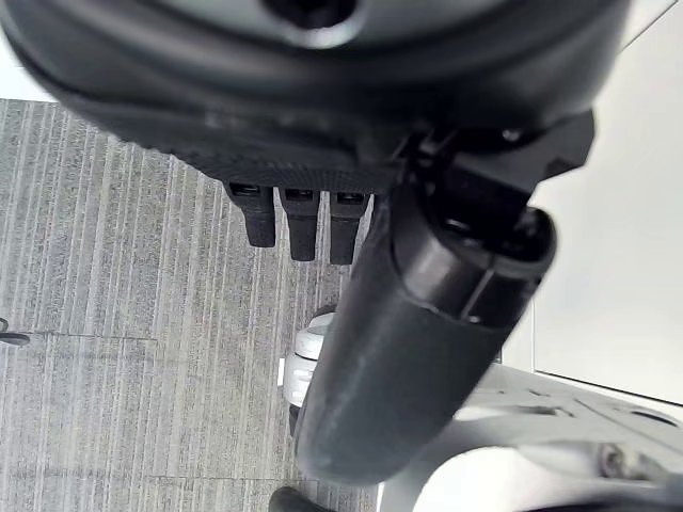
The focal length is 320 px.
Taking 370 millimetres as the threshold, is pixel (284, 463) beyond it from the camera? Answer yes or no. yes
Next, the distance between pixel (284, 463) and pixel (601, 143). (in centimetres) 72.8 centimetres
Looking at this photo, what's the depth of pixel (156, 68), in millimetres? 42 millimetres
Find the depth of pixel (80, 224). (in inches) 23.8 inches
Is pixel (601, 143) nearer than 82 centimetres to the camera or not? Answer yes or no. yes
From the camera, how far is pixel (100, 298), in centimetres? 59.7 centimetres
